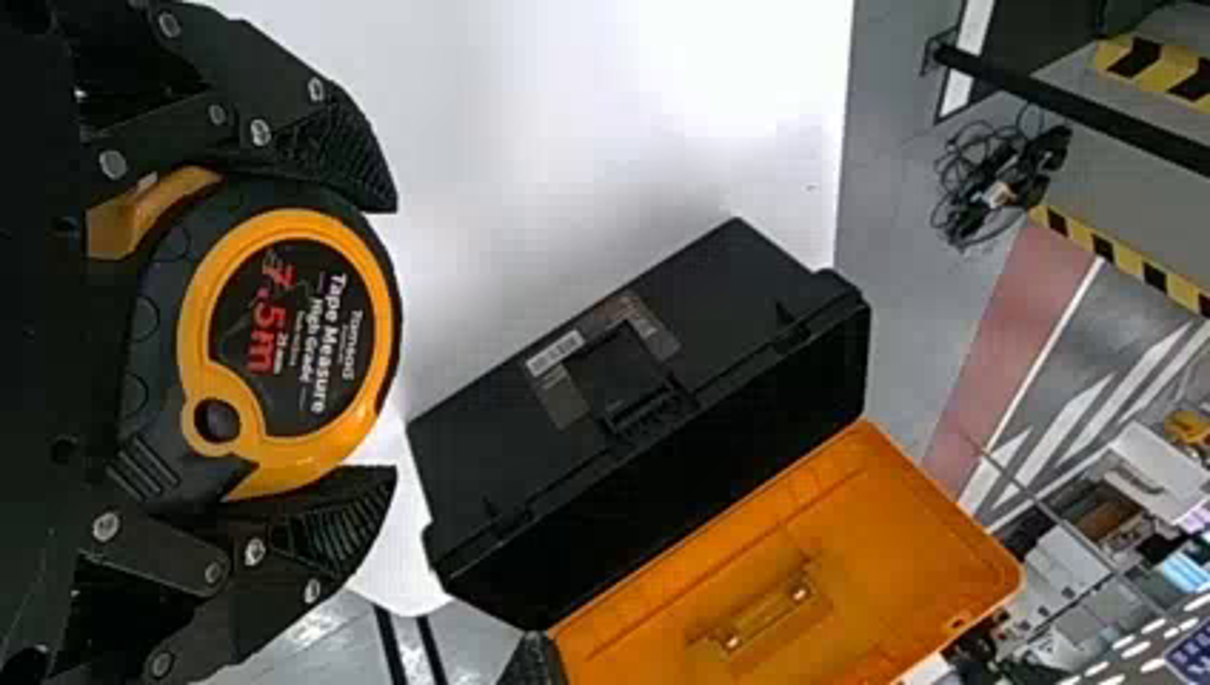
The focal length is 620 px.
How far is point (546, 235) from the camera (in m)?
0.45
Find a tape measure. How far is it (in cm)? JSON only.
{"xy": [266, 312], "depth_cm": 13.6}
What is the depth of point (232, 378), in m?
0.13
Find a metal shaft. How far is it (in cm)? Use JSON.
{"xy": [1140, 135], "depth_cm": 127.4}
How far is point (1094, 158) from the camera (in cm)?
213.0
